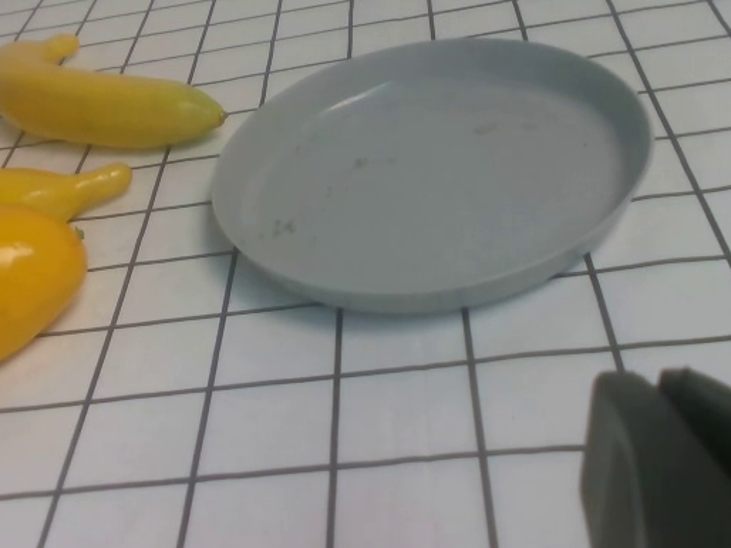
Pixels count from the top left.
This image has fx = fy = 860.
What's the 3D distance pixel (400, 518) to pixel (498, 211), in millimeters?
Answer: 147
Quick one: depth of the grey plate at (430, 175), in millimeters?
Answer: 391
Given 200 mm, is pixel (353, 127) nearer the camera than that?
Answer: no
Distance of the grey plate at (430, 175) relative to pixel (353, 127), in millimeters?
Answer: 62
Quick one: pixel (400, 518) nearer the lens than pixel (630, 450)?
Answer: no
